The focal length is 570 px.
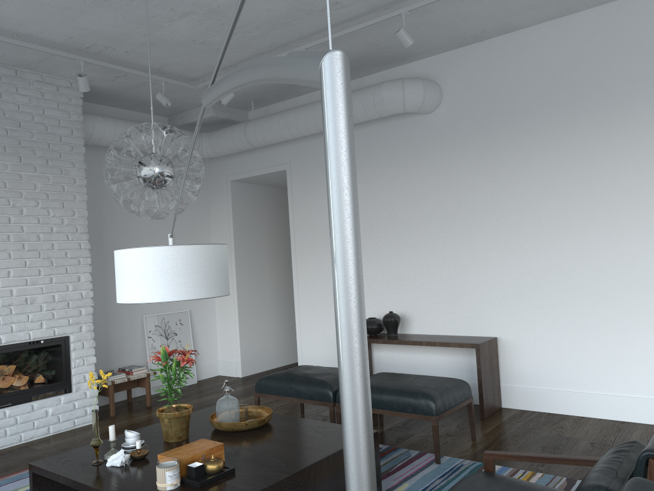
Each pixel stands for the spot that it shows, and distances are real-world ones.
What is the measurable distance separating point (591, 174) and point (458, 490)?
297 centimetres

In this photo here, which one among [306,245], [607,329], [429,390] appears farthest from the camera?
[306,245]

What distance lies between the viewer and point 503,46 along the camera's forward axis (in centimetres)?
489

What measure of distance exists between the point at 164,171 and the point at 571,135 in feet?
10.7

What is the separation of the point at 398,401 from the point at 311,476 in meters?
1.27

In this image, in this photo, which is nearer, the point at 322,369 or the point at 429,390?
the point at 429,390

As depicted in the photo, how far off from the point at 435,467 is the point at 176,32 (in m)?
3.69

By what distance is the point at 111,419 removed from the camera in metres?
5.37

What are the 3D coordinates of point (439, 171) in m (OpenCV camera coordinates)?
(1.05, -0.69, 5.29)

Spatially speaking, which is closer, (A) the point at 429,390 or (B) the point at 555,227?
(A) the point at 429,390

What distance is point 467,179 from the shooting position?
5.12 meters

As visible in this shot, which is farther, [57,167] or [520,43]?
[57,167]

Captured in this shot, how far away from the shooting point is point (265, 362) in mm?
7339

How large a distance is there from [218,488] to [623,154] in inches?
148

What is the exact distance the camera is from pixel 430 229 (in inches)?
211

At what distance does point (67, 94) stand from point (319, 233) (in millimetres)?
2814

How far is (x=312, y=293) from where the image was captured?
20.6 feet

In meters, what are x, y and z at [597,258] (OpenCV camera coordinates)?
(2.13, 0.10, 4.46)

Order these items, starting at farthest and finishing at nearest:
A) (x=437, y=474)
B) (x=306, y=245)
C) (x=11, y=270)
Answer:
(x=306, y=245) > (x=11, y=270) > (x=437, y=474)

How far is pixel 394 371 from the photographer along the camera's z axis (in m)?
5.63

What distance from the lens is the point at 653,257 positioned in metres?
4.22

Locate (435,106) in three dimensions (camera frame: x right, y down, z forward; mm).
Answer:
(1001, -1284, 5237)

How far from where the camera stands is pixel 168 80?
533 cm
